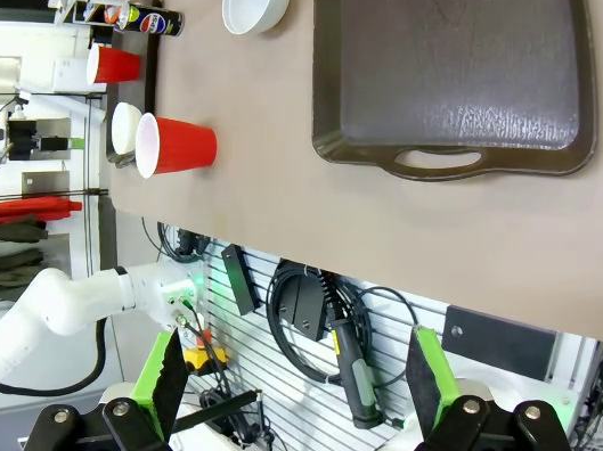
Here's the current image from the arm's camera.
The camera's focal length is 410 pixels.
farther from camera (pixel <88, 193> vs the slatted panel at <252, 368>)	pixel <88, 193>
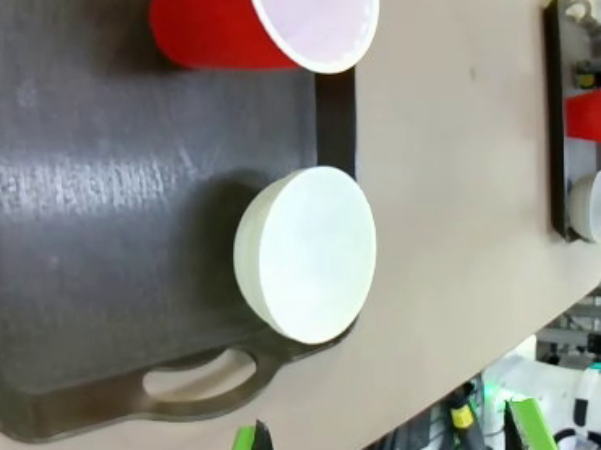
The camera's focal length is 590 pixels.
farther from camera (pixel <593, 269> vs pixel <123, 442>)	pixel <593, 269>
